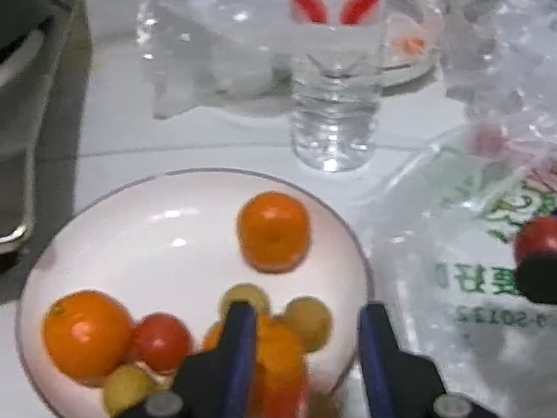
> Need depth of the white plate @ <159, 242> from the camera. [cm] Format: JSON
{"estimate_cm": 27.0}
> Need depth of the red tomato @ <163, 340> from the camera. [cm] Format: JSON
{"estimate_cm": 19.3}
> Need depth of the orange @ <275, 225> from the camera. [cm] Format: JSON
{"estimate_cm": 23.7}
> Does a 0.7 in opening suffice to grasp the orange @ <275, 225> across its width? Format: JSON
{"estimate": false}
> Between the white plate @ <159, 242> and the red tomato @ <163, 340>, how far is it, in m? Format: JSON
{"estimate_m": 0.088}
